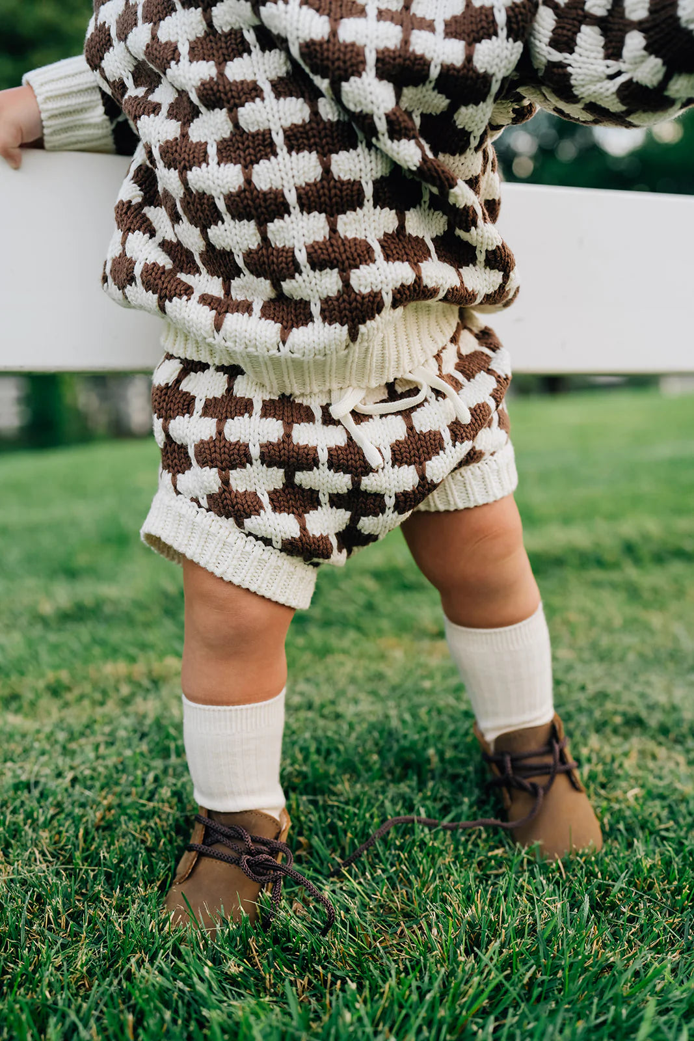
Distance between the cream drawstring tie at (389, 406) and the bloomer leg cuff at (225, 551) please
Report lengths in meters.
0.125 m
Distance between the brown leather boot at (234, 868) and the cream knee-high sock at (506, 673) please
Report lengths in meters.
0.211 m
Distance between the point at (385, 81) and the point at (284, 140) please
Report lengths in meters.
0.060 m
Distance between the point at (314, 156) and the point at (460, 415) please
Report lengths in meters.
0.171 m
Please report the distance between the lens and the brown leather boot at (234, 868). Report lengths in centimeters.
71.7 cm
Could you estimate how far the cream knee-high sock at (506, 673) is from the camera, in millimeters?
787 mm
